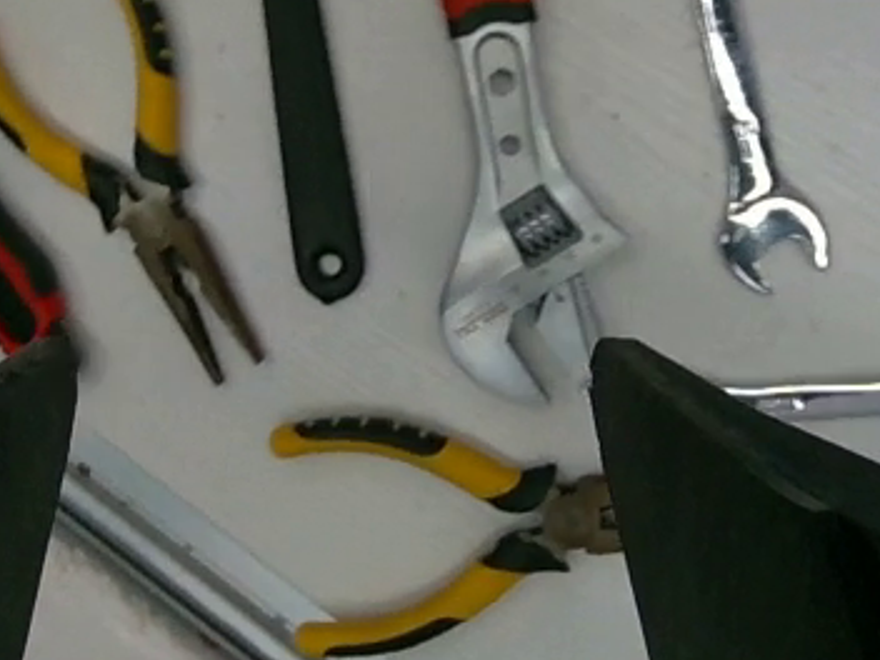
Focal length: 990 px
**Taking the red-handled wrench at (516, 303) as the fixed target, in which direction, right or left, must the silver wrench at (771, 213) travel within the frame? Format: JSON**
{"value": "left"}

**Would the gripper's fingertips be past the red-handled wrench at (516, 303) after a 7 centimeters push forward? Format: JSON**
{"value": false}

